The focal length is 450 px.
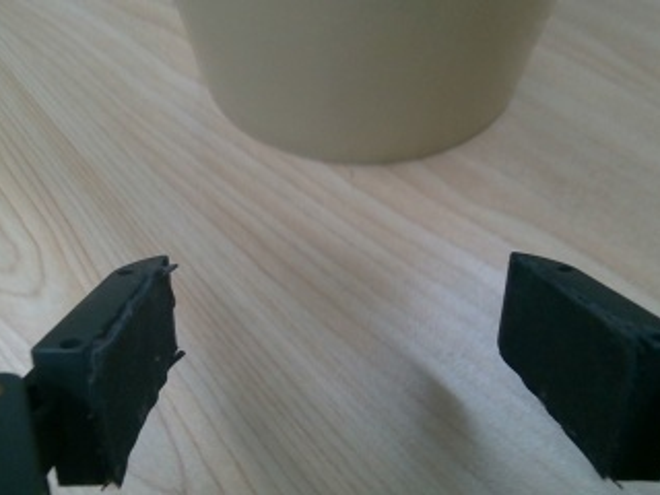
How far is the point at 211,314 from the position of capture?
0.433 ft

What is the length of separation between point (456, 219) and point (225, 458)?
0.331 feet

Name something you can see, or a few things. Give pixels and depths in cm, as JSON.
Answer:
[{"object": "container", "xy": [368, 73], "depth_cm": 13.0}]

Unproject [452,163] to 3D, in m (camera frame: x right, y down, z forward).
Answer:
(0.044, -0.030, 0.164)

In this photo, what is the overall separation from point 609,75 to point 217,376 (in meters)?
0.192

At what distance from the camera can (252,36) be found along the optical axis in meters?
0.129

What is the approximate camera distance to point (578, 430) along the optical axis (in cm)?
7.5

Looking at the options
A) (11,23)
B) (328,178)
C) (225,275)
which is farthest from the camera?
(11,23)

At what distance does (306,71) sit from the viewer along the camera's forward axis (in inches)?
5.20

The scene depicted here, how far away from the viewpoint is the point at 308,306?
0.134m

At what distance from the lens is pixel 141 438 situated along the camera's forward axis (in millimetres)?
113

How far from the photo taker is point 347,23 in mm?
118

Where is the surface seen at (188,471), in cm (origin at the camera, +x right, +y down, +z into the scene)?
(-3.6, 5.6, 11.0)

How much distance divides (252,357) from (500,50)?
0.380 ft

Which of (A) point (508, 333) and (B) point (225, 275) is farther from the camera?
(B) point (225, 275)

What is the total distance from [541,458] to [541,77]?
14.7 cm

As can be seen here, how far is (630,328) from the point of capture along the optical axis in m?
0.067

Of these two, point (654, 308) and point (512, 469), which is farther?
point (654, 308)
